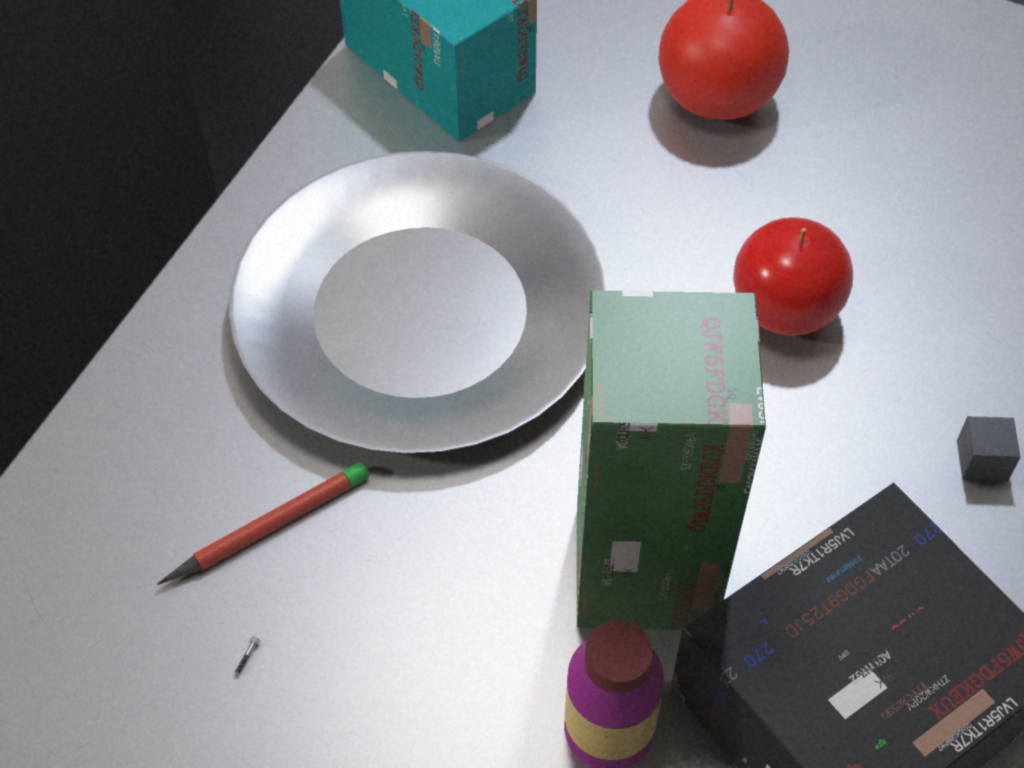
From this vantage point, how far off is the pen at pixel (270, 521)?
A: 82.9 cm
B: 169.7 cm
A: 82.9 cm
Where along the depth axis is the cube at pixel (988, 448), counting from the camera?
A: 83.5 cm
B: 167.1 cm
A: 83.5 cm
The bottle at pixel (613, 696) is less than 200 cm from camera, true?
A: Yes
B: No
A: Yes
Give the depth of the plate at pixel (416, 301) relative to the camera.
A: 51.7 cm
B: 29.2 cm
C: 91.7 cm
C: 91.7 cm
